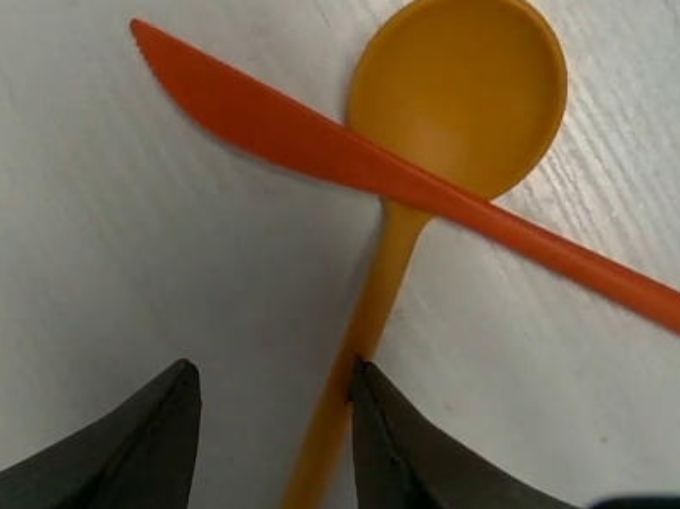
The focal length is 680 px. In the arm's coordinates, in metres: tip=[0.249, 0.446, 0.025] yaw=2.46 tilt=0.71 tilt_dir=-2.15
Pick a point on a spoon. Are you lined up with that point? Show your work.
Spoon: at (459, 87)
Where the gripper would land if lowered vertically: (279, 364)
Error right in the image ~ 0.038 m
Error up in the image ~ 0.060 m
Image right, in the arm's axes = (cos(yaw), sin(yaw)) = (cos(2.46), sin(2.46)) = (-0.777, 0.630)
Image up, in the arm's axes = (-sin(yaw), cos(yaw)) = (-0.630, -0.777)
Move = error right * image right + error up * image up = 0.038 * (-0.777, 0.630) + 0.060 * (-0.630, -0.777) = (-0.067, -0.023) m
New position = tip + move = (0.249, 0.446) + (-0.067, -0.023) = (0.182, 0.423) m
Length of the move = sqrt((-0.067)**2 + (-0.023)**2) = 0.071 m
Lined up (within 0.02 m)? 0.071 >= 0.02, so no
